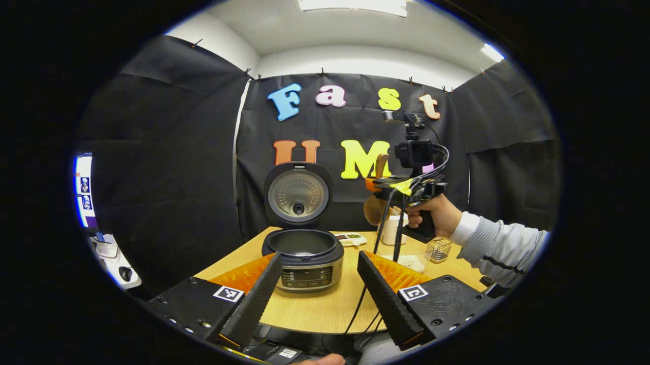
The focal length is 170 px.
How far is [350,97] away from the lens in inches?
38.35

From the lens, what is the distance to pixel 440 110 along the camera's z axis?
87.1cm

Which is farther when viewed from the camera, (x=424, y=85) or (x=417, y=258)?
(x=424, y=85)

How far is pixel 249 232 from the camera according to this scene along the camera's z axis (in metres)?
1.02

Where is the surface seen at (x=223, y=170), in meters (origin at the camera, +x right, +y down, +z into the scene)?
(-0.637, -0.100, 0.880)

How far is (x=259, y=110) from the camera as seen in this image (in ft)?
3.27

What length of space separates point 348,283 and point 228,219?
883mm

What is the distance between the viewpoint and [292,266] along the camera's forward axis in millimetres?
304

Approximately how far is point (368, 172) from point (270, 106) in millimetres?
861

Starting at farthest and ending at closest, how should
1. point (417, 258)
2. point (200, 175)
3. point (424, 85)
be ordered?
1. point (424, 85)
2. point (200, 175)
3. point (417, 258)

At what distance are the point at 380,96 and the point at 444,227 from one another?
1.10 m

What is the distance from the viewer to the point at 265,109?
100.1cm

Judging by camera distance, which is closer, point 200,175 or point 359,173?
point 200,175

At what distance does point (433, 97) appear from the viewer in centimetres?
87.3

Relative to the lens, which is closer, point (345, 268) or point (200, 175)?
point (345, 268)

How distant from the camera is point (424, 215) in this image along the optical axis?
24.4cm

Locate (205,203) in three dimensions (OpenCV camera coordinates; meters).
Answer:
(-0.694, 0.126, 0.758)

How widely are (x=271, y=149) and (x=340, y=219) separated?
67.3 cm

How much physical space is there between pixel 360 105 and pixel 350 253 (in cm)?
101.6

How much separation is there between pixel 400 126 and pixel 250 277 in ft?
3.81

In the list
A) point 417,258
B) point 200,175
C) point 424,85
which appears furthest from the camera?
point 424,85

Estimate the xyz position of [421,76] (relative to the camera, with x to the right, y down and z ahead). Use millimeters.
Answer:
(859, -1084, 917)

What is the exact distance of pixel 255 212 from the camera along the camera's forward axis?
1010 mm
